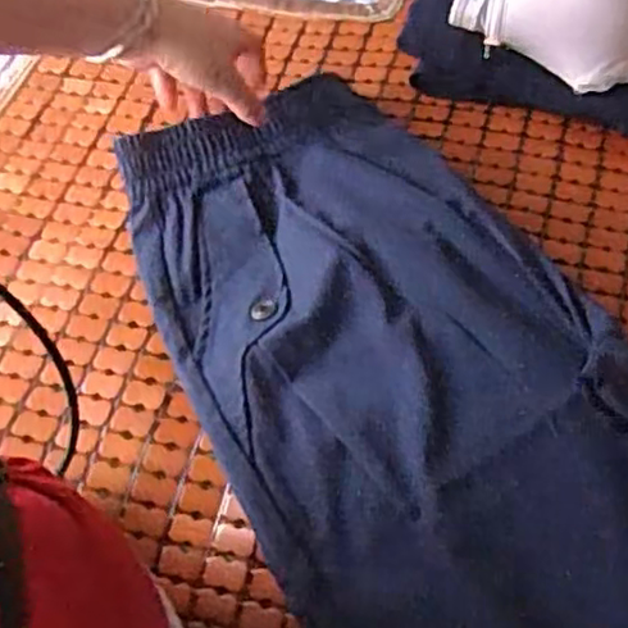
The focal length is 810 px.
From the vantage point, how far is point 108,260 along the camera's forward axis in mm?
607

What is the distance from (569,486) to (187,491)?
22.9cm

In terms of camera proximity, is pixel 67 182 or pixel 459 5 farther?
pixel 67 182

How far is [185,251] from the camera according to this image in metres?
0.58

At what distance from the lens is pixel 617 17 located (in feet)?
1.81

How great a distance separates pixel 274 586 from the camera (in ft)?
1.56

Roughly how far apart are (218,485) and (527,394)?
0.20 m

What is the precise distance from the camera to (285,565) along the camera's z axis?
0.46 metres

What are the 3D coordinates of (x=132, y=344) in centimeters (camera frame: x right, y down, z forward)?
(-11.7, 1.9, 56.7)

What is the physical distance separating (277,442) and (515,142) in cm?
28.8

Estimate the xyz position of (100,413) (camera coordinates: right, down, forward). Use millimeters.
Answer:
(-132, 61, 547)

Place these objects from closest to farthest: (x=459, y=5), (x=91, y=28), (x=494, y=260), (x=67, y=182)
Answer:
(x=91, y=28), (x=494, y=260), (x=459, y=5), (x=67, y=182)

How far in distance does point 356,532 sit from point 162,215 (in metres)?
0.26

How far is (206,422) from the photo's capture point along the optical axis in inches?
19.72

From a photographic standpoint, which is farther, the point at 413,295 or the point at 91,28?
the point at 413,295

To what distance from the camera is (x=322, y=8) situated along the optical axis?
71.0 centimetres

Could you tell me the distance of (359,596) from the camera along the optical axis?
1.452ft

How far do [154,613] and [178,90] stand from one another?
1.413 feet

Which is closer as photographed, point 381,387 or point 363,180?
point 381,387

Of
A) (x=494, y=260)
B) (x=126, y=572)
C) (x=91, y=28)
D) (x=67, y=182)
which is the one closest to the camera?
(x=126, y=572)

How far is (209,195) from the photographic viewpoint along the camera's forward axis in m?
0.59

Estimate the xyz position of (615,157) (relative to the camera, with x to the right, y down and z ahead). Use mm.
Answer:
(226, -118, 576)

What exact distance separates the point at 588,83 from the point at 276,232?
0.25m
